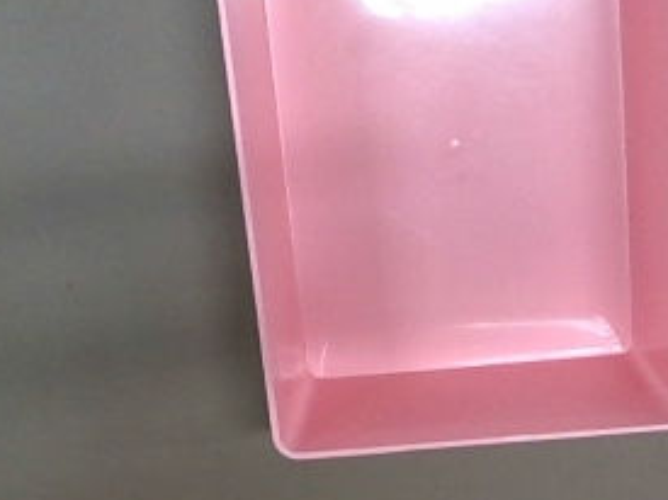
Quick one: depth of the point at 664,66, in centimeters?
49.7 centimeters
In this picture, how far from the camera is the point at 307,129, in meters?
0.601 meters
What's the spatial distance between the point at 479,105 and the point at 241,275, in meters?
0.191 meters
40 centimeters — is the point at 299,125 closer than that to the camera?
No
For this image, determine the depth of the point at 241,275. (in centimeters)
62.9 centimeters
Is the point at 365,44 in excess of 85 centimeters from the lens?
No
